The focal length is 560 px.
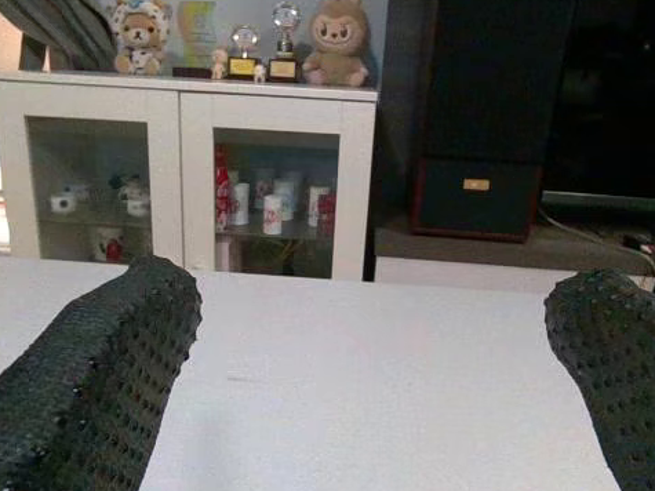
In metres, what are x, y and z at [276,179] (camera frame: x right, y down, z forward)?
(-0.101, -0.128, 1.097)

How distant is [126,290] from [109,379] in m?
0.02

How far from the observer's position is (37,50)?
4.258ft

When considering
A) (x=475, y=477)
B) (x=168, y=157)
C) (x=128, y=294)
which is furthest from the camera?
(x=168, y=157)

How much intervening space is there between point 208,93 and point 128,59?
0.32 metres

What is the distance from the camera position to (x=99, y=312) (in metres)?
0.08

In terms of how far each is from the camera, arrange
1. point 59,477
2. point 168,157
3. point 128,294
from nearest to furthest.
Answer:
1. point 59,477
2. point 128,294
3. point 168,157

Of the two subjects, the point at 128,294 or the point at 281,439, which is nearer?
the point at 128,294

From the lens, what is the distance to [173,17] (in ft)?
3.91

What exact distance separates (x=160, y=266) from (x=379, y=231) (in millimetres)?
999

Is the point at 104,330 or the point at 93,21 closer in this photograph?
the point at 104,330

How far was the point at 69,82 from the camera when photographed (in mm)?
1005

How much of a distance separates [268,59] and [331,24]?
16.3 centimetres

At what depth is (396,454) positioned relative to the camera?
0.33 metres

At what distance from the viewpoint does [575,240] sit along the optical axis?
1.07m

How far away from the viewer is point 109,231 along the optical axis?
1.15 meters

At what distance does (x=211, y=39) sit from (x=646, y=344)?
126.2 centimetres

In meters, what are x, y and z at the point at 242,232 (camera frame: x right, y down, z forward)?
(-0.169, -0.025, 1.099)

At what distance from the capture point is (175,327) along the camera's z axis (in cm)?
9.4

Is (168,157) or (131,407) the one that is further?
(168,157)

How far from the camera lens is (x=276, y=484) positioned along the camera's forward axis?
30.0 centimetres

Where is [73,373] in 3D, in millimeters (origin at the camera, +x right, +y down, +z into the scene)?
(-30, 15, 66)

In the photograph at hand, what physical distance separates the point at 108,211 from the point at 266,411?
34.66 inches
